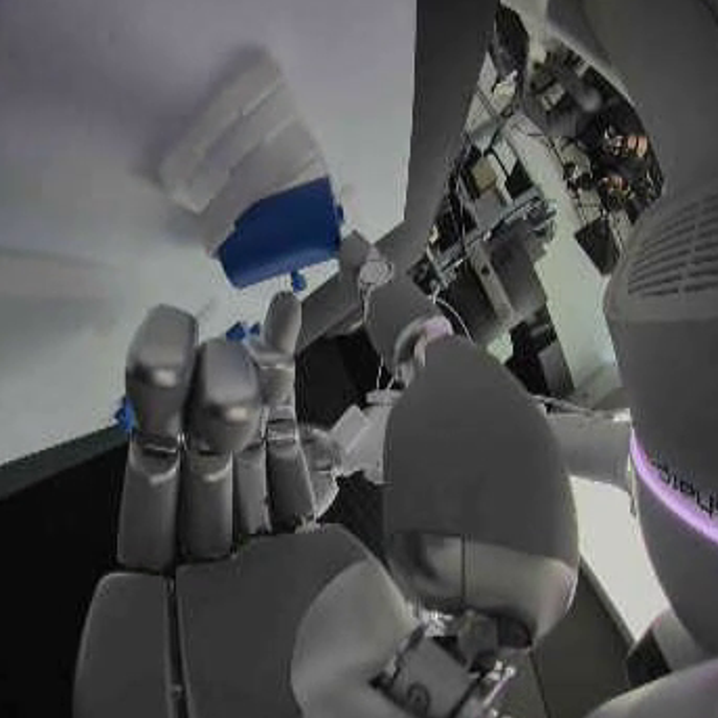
(1) Please compute the straight-line distance between the blue block at <277, 235> and the spot at pixel <103, 126>. I need it in mm. No need to be exact.
Solution: The estimated distance from the spot at pixel <103, 126> to the blue block at <277, 235> is 85 millimeters.
(2) Could you work out the distance between the spot at pixel <91, 312> and the spot at pixel <120, 202>? I need it in mm. No need to be exact.
Solution: The estimated distance from the spot at pixel <120, 202> to the spot at pixel <91, 312> is 65 millimeters.
(3) Give me the range from the camera to the spot at pixel <250, 252>. I need it in mm. No need to be exact.
Solution: The distance between the lens and the spot at pixel <250, 252> is 127 millimeters.
(4) Between the spot at pixel <421, 178> and the spot at pixel <480, 174>, what's the distance? I need it in mm. No need to be exact.
Solution: The spot at pixel <480, 174> lies at a distance from the spot at pixel <421, 178> of about 1261 millimeters.
(5) Estimate depth: the blue block at <277, 235>. I need it in mm. No need to be exact.
Solution: In camera coordinates, the blue block at <277, 235> has a depth of 127 millimeters.
(6) Looking at this photo, would you say the spot at pixel <91, 312> is nearer to the camera than the spot at pixel <103, 126>? Write 1 for yes and 0 for no.
Solution: 0
